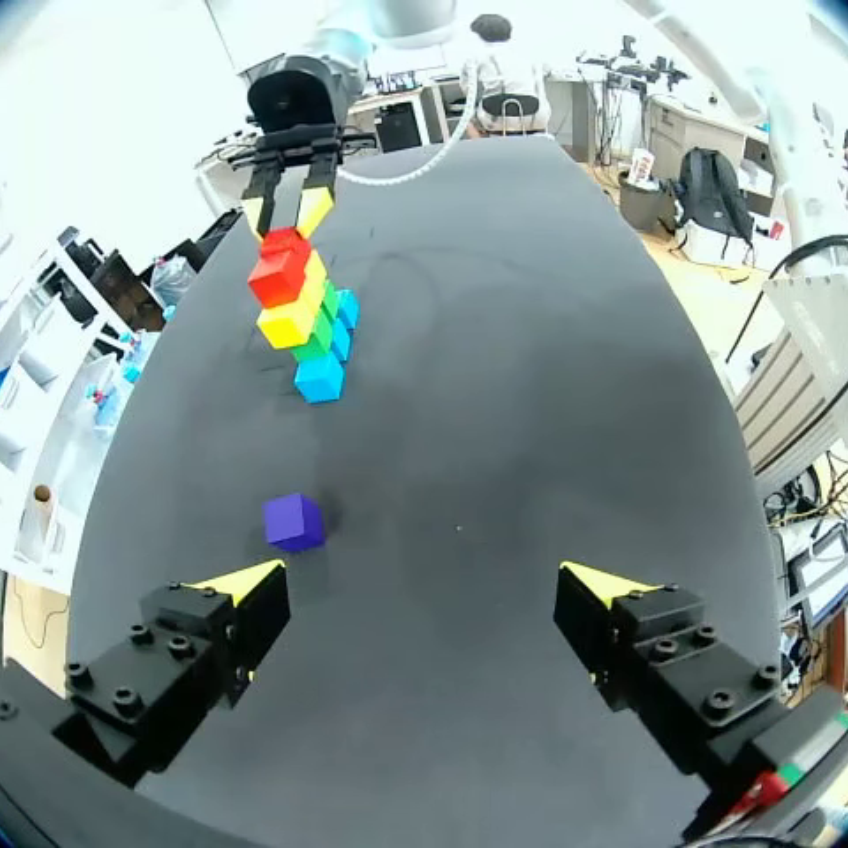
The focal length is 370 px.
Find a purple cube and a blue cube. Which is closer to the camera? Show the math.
Purple cube: at (294, 525), depth ~ 22.8 cm
Blue cube: at (318, 380), depth ~ 29.4 cm
Depths: 22.8 < 29.4
Closer: purple cube
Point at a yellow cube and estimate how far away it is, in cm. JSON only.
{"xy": [287, 325], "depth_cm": 25.2}
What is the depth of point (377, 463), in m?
0.274
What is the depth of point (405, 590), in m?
0.222
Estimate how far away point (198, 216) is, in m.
2.121
